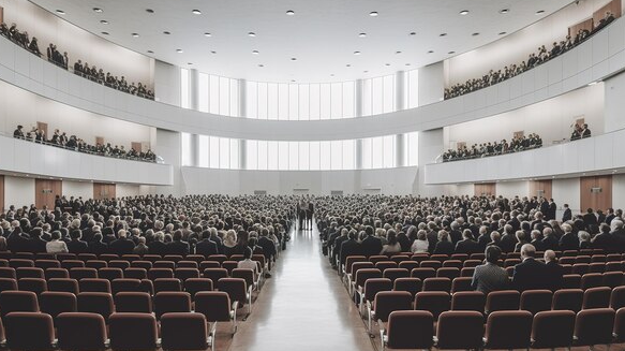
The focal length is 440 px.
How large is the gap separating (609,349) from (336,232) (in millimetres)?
8639

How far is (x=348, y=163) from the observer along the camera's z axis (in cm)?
4502

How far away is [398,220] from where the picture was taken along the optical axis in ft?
53.8

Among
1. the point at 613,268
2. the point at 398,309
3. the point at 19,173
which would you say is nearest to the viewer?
the point at 398,309

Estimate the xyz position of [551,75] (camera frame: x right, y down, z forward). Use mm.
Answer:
(12547, -5239, 23384)

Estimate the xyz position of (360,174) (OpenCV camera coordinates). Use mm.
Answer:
(4816, -113, 44204)

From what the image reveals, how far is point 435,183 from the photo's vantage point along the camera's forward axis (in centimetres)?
3418

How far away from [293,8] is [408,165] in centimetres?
2043

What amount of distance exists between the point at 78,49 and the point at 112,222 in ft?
69.8

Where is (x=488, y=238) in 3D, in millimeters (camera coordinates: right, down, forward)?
(4311, 1550, 10924)

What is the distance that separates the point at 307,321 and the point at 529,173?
69.1ft

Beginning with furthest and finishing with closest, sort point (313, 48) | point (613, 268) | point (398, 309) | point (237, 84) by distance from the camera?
point (237, 84), point (313, 48), point (613, 268), point (398, 309)

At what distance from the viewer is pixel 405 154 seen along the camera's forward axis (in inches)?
1577

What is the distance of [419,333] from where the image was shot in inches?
191

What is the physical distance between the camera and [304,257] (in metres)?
14.9

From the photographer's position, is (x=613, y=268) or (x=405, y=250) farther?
(x=405, y=250)

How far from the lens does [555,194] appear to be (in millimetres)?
24953

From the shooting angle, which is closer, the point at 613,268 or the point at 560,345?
the point at 560,345

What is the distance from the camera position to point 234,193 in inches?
1694

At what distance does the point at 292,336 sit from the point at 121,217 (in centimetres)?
1232

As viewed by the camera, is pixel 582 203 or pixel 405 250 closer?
pixel 405 250

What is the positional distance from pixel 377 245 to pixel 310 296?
7.40 ft

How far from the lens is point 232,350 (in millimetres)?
5981
